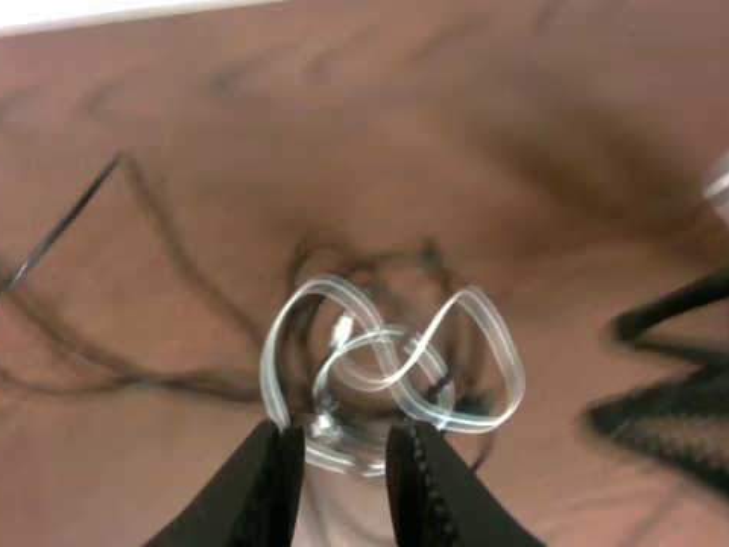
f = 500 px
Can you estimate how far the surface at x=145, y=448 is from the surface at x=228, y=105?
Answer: 29.9 centimetres
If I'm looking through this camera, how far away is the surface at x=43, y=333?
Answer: 36.1 centimetres
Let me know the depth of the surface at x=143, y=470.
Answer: 34.0 centimetres
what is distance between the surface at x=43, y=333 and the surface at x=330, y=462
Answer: 23.6 centimetres
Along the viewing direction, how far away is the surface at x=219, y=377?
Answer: 36.7 centimetres
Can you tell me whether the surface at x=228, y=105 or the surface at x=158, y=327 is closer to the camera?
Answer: The surface at x=158, y=327
